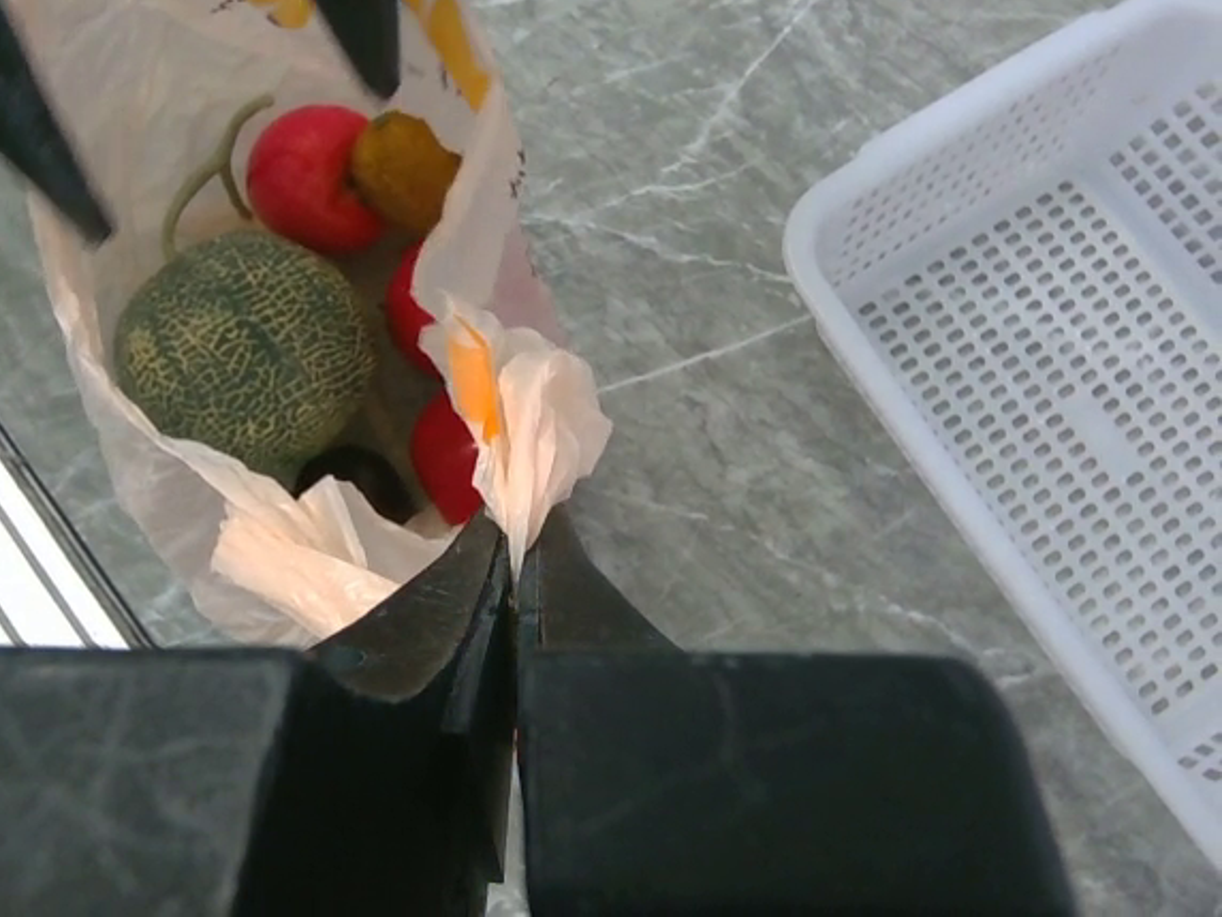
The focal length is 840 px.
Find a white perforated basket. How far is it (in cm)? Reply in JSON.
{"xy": [1005, 266], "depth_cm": 47.3}
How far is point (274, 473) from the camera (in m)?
0.387
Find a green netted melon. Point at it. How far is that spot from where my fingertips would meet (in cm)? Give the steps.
Where the fingertips would meet: at (524, 503), depth: about 14.9 cm
Green netted melon: at (246, 360), depth: about 35.7 cm
Ahead = object depth - fingertip depth = 35.7 - 14.9 = 20.8 cm
Right of the fingertips: about -12.6 cm
Down from the fingertips: about -3.5 cm
Straight-line distance = sqrt(ahead^2 + right^2 + down^2) = sqrt(20.8^2 + (-12.6)^2 + (-3.5)^2) = 24.6 cm
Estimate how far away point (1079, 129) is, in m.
0.450
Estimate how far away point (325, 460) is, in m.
0.413
